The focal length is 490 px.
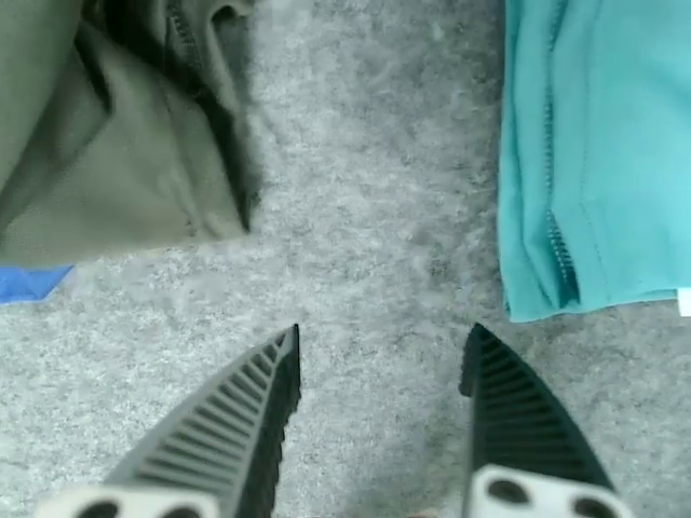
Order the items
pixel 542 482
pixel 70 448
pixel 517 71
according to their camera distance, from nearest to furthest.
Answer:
pixel 542 482 → pixel 517 71 → pixel 70 448

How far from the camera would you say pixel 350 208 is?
176mm

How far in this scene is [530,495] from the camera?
71mm

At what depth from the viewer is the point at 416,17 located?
146 millimetres

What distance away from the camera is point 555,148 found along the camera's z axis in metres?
0.157

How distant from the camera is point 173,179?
14.3cm

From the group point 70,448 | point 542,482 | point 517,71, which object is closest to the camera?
point 542,482

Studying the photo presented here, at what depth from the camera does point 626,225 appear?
0.564 ft

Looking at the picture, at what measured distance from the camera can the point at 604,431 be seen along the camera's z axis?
247mm

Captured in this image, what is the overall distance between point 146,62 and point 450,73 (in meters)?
0.089

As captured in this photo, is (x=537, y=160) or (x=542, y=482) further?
(x=537, y=160)

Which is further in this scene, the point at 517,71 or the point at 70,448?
the point at 70,448

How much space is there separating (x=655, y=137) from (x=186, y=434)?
0.160m

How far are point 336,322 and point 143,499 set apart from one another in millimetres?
129

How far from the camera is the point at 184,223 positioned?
15.2cm

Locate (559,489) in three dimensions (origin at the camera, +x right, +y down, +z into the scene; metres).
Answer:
(0.033, 0.034, 0.072)

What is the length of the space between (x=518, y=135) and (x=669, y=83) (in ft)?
0.150

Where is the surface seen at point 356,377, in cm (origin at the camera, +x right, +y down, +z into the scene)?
(0.8, 5.1, 20.9)

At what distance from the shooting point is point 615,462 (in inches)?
10.17

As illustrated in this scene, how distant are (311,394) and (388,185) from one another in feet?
0.319

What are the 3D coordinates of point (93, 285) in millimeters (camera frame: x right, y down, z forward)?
(-89, 10, 181)

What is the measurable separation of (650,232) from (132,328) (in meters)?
0.194
